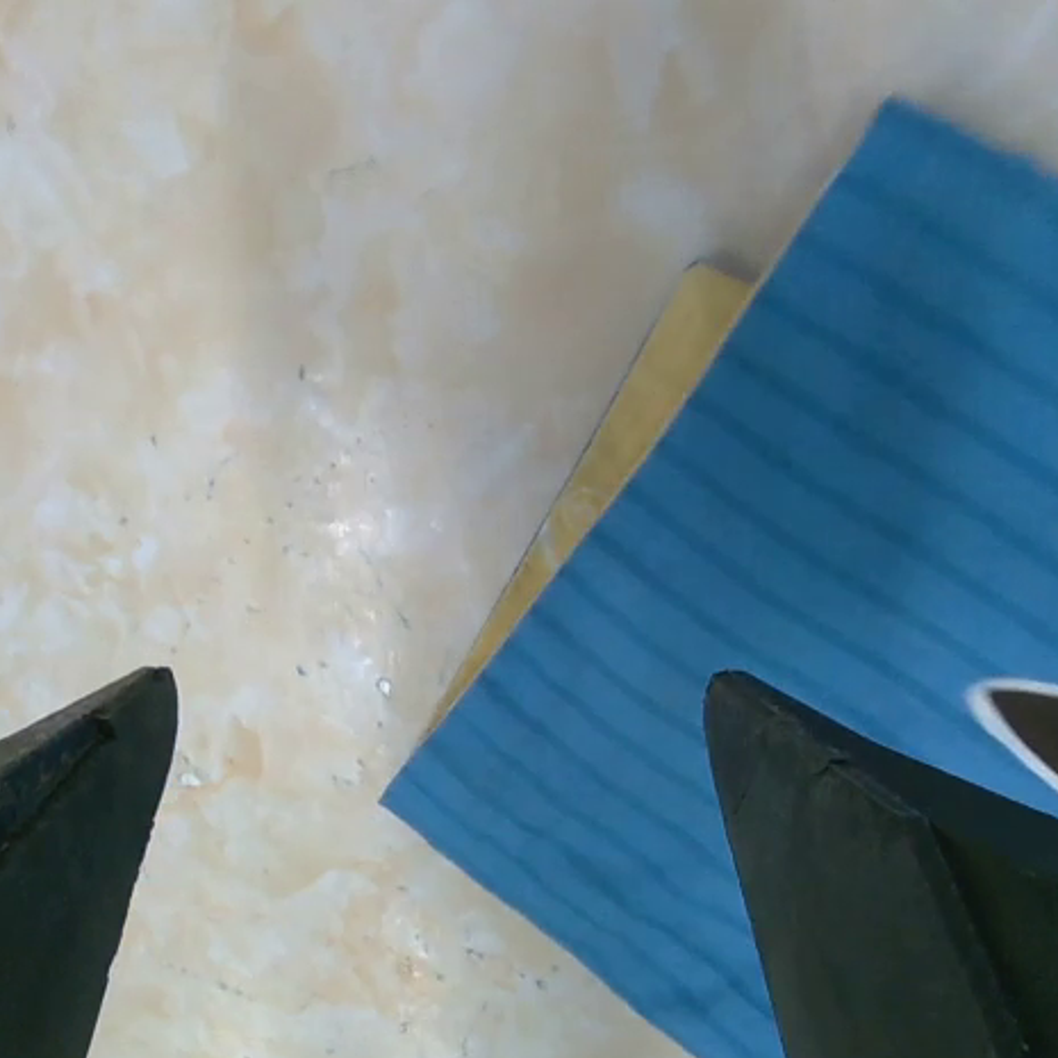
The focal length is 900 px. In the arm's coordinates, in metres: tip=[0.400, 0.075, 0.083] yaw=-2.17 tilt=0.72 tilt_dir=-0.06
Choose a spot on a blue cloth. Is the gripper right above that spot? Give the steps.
Blue cloth: pixel (915, 494)
Going straight down, the gripper lands at: (546, 583)
Error right in the picture ≈ 0.072 m
Error up in the picture ≈ 0.026 m
Picture right, in the arm's axes = (cos(yaw), sin(yaw)) = (cos(-2.17), sin(-2.17)) = (-0.564, -0.826)
Picture up, in the arm's axes = (-sin(yaw), cos(yaw)) = (0.826, -0.564)
Move = error right × picture right + error up × picture up = 0.072 × (-0.564, -0.826) + 0.026 × (0.826, -0.564) = (-0.019, -0.074) m
New position = tip + move = (0.400, 0.075) + (-0.019, -0.074) = (0.381, 0.001) m
Length of the move = √((-0.019)² + (-0.074)²) = 0.076 m
Lined up (within 0.02 m)? 0.076 ≥ 0.02, so no
